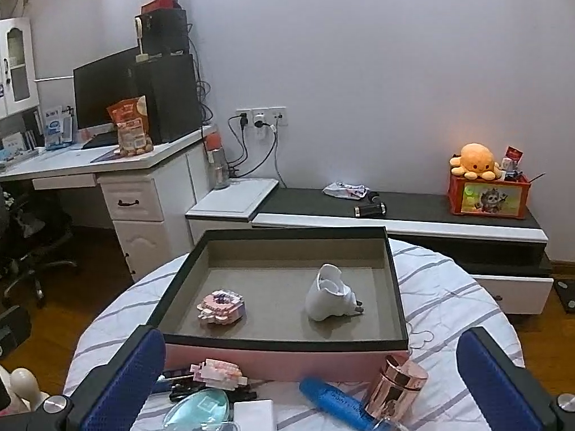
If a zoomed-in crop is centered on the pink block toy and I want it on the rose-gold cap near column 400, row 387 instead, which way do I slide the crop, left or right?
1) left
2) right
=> 2)
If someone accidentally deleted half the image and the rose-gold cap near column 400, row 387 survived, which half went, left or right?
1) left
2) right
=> 1)
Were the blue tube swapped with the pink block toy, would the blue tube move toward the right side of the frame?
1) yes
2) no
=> 2)
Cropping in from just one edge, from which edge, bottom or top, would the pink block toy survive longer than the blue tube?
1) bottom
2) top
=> 1)
